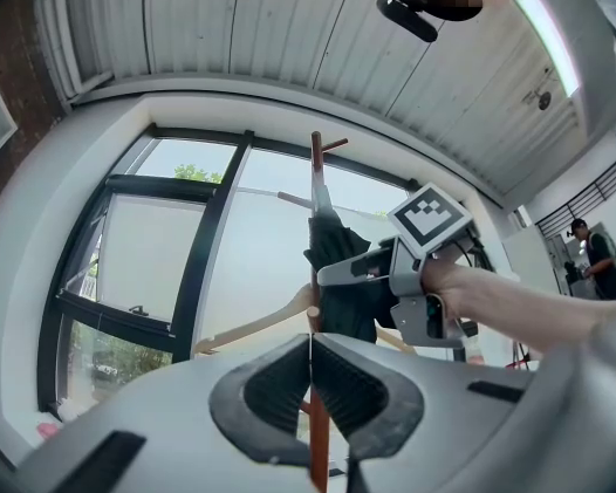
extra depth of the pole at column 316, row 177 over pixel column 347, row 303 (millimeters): 213
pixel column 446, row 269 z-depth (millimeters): 152
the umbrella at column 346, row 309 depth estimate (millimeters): 214
